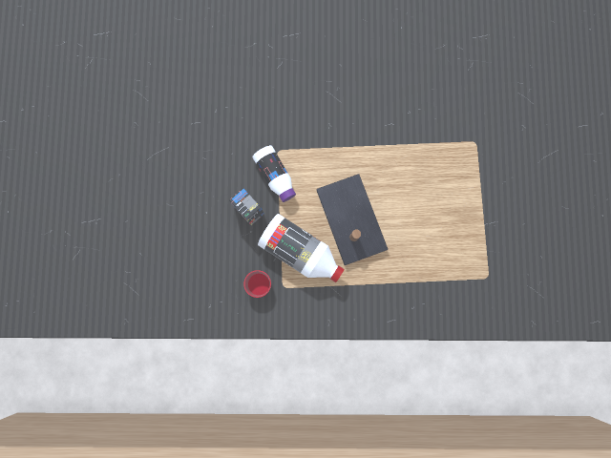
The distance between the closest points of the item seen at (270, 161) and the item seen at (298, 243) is 2.7 cm.
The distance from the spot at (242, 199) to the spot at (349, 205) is 20.6 cm.
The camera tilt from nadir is 7°.
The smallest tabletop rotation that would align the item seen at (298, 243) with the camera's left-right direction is 33°.
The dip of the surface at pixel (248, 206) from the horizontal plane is 0°.
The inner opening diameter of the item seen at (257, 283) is 4.7 cm.
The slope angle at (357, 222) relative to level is 0°.
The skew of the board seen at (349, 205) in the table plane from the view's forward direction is 22°.
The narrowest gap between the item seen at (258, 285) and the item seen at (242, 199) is 8.9 cm.
